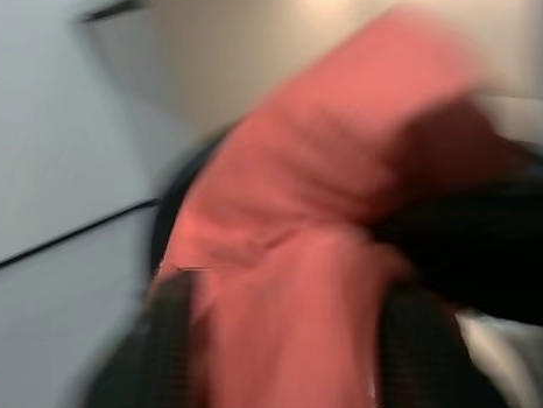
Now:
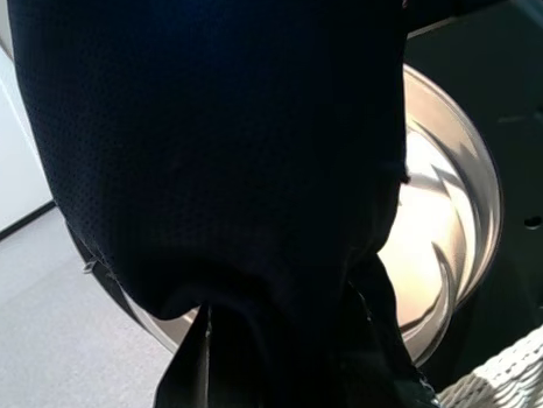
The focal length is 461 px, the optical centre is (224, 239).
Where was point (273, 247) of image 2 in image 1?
moved
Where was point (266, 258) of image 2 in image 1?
moved
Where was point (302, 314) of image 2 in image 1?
moved
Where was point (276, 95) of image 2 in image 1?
moved
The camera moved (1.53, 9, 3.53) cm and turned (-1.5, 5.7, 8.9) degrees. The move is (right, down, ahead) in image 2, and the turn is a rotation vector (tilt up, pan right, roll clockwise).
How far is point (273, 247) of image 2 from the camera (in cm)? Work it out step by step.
Match in image 1: it moved, so can't triangulate
Estimated depth ≈ 8.8 cm
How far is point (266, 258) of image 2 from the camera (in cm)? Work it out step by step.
Match in image 1: it moved, so can't triangulate
Estimated depth ≈ 8.8 cm
